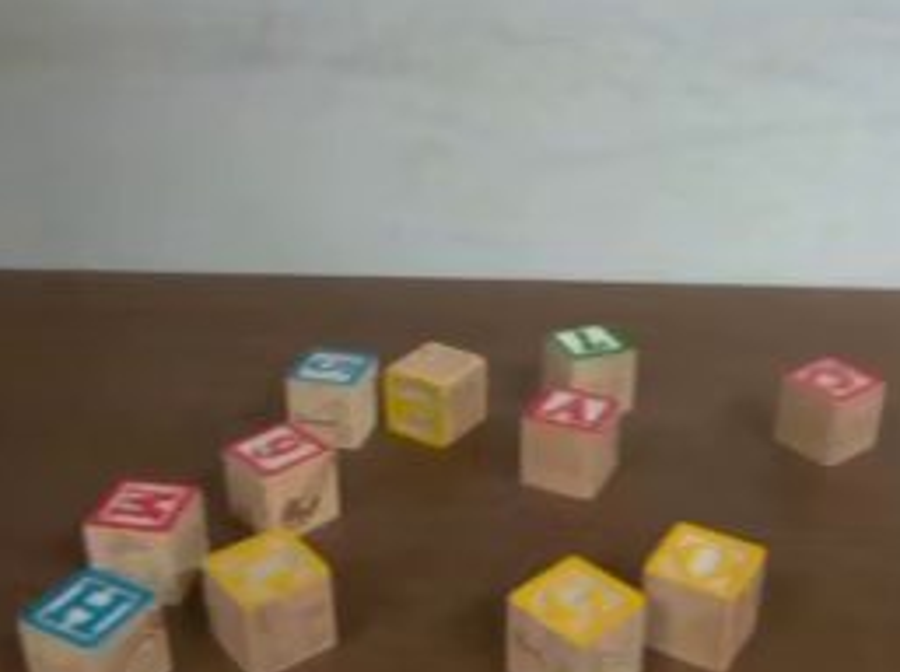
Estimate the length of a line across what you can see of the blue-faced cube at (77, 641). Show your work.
Physical size: about 4.0 cm
Opposite edges: (27, 654), (163, 620)
Size in pixels = sqrt((163 - 27)^2 + (654 - 620)^2) = 140 px
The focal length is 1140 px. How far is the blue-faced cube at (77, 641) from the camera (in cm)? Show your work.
Distance from the camera = focal length * physical size / size in pixels = 1140 * 4.0 / 140 = 32.6 cm
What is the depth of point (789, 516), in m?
0.437
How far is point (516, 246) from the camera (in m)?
0.629
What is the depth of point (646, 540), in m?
0.422
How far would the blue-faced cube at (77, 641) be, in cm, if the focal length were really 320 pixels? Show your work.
Distance from the camera = focal length * physical size / size in pixels = 320 * 4.0 / 140 = 9.1 cm
